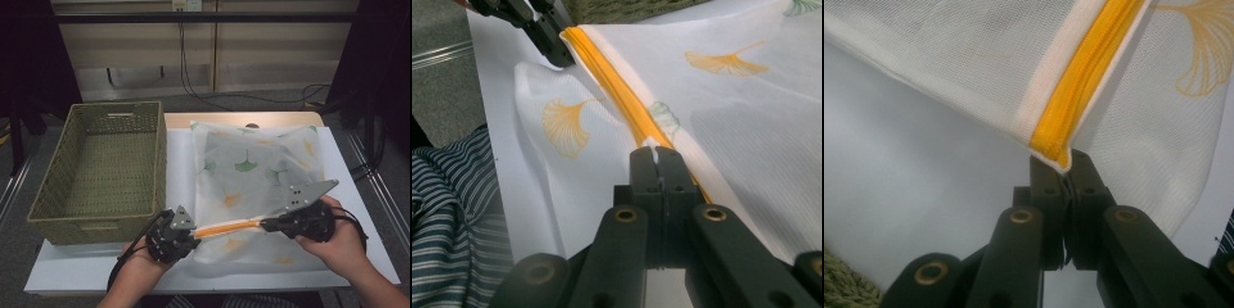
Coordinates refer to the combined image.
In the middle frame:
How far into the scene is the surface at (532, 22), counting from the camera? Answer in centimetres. approximately 21.6cm
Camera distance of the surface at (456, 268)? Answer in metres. approximately 0.240m
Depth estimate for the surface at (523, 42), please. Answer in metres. approximately 0.307m
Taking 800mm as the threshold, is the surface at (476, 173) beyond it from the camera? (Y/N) N
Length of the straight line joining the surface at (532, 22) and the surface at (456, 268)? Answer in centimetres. approximately 21.2cm
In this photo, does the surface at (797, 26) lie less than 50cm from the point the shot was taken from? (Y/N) Y
